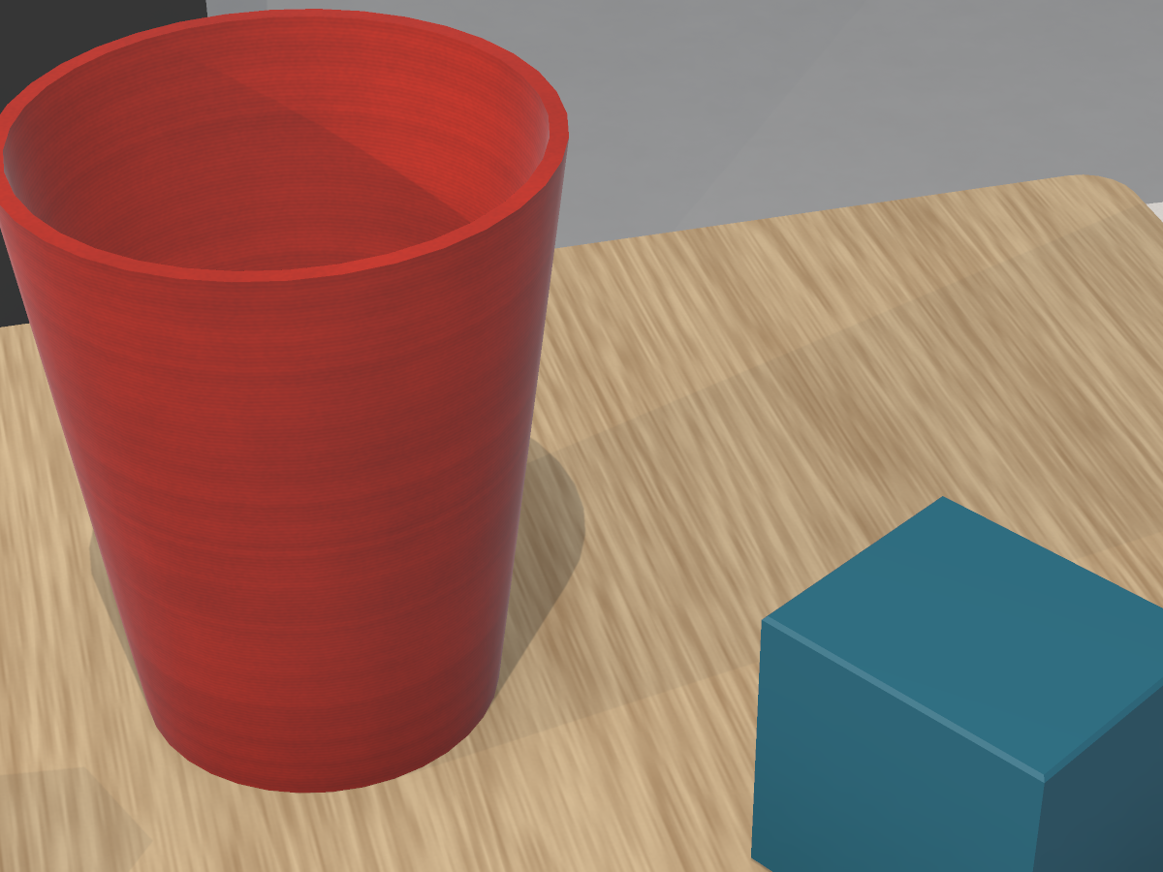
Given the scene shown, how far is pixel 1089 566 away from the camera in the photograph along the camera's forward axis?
18.71 inches

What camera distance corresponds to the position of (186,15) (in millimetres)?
1432

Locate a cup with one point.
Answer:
(298,401)

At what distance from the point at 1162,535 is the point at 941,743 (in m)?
0.136

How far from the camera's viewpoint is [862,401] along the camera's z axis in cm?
52.2

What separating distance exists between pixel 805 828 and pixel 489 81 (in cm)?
13.2

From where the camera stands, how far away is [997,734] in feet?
1.177

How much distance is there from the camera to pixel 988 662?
1.221 feet

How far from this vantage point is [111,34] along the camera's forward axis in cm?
142.9

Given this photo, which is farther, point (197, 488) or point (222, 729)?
point (222, 729)

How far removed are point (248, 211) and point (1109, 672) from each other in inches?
6.67

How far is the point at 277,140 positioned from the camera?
17.06 inches

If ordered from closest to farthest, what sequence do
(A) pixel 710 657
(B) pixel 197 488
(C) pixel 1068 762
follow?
(C) pixel 1068 762 → (B) pixel 197 488 → (A) pixel 710 657

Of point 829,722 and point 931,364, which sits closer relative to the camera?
point 829,722

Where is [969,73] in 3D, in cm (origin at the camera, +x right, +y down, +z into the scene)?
(39.1, -36.6, 252.4)

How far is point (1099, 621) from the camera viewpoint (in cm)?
38.0

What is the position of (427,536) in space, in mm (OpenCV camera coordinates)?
(-24, 16, 395)
